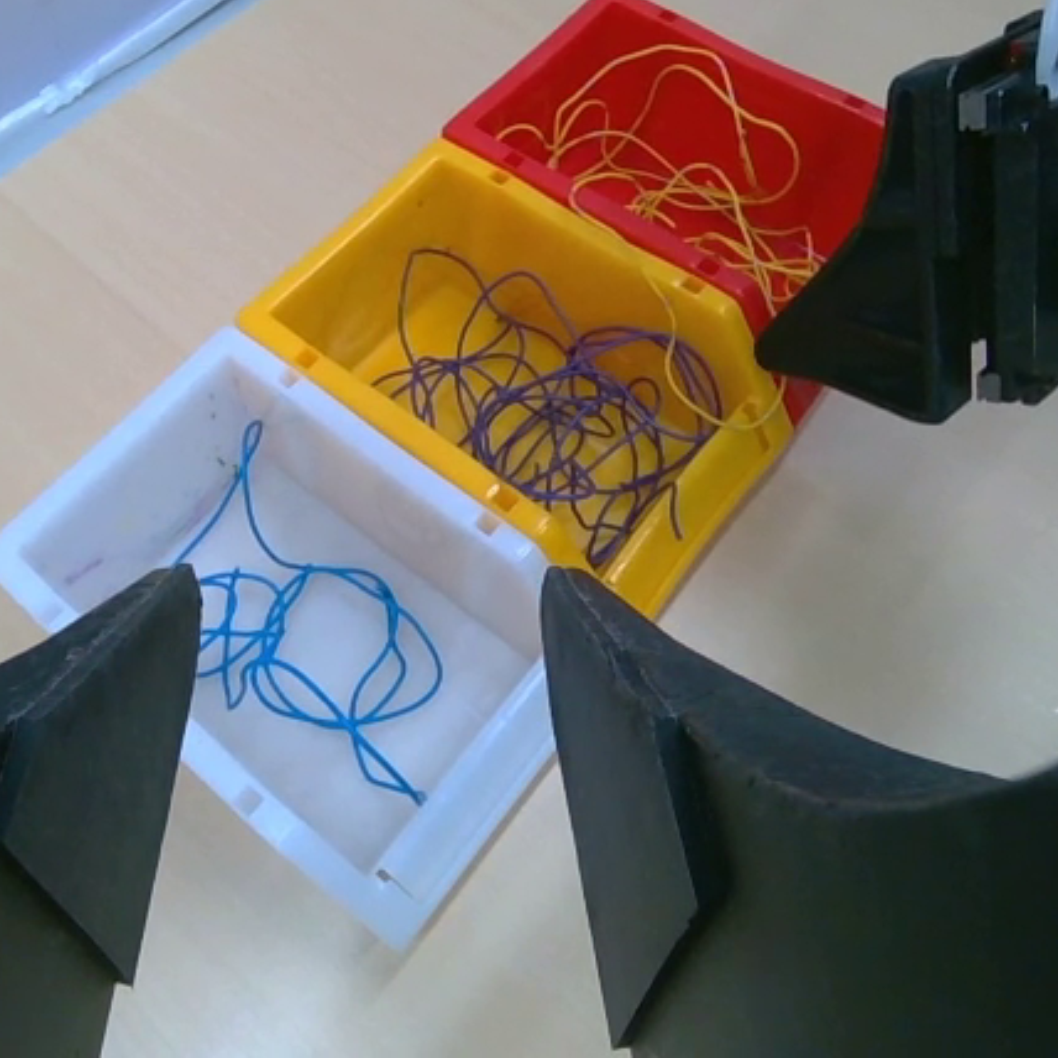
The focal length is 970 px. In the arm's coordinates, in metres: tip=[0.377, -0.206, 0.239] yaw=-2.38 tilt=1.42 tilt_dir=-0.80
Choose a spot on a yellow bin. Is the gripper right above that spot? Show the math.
Yellow bin: at (330, 317)
Going straight down, the gripper lands at: (424, 815)
Offset right in the image ≈ -0.033 m
Offset up in the image ≈ 0.186 m
Image right, in the arm's axes = (cos(yaw), sin(yaw)) = (cos(-2.38), sin(-2.38)) = (-0.724, -0.690)
Image up, in the arm's axes = (-sin(yaw), cos(yaw)) = (0.690, -0.724)
Move = offset right × image right + offset up × image up = -0.033 × (-0.724, -0.690) + 0.186 × (0.690, -0.724) = (0.152, -0.112) m
Goal = tip + move = (0.377, -0.206) + (0.152, -0.112) = (0.529, -0.318) m
Length of the move = √(0.152² + (-0.112)²) = 0.189 m
Lined up (within 0.02 m)? 0.189 ≥ 0.02, so no
